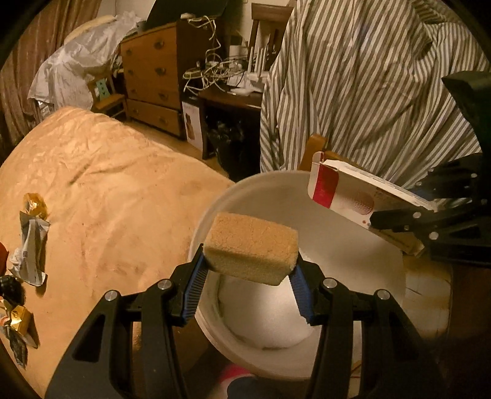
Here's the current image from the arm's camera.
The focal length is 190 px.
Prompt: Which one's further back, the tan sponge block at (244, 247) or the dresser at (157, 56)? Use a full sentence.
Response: Out of the tan sponge block at (244, 247) and the dresser at (157, 56), the one further from the camera is the dresser.

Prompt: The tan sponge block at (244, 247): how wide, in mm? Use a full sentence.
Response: The width across the tan sponge block at (244, 247) works out to 50 millimeters.

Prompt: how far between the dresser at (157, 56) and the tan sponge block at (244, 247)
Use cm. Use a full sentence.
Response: The real-world distance between the dresser at (157, 56) and the tan sponge block at (244, 247) is approximately 133.2 centimeters.

